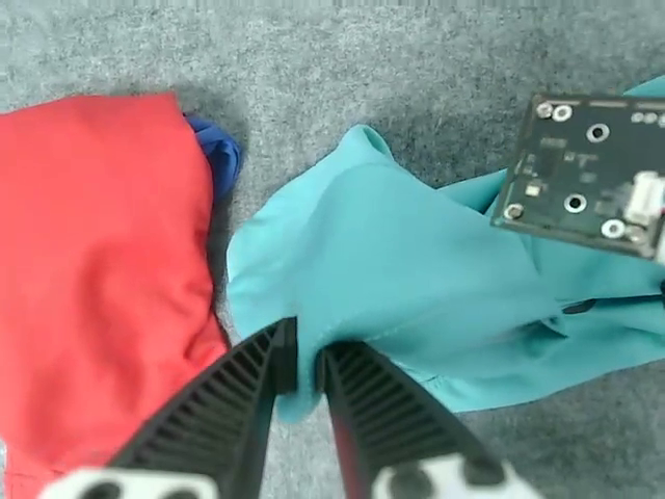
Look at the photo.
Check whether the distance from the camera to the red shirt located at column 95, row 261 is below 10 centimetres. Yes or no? no
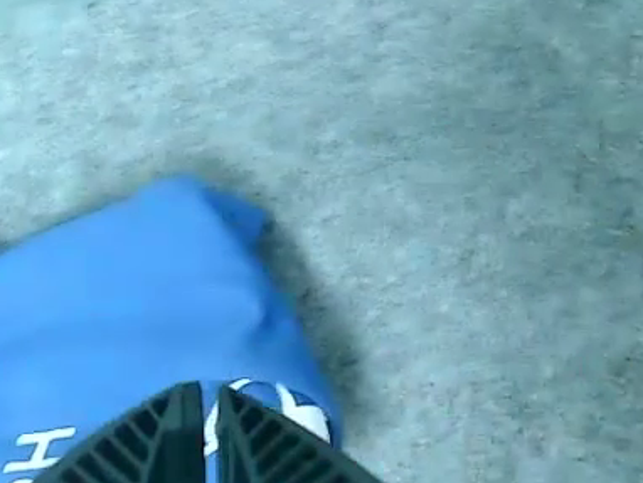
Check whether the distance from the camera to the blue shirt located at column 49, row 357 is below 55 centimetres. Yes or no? yes
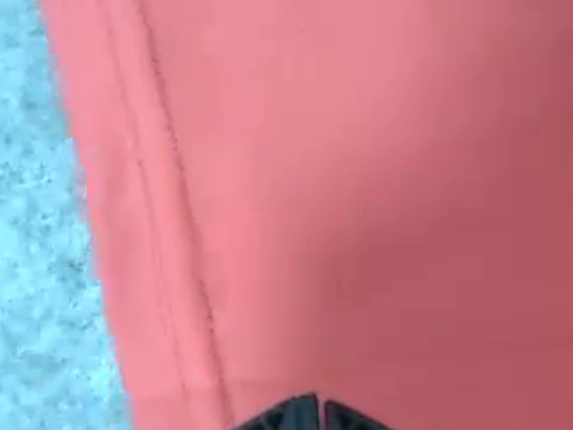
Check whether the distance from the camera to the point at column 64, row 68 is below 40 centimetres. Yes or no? yes
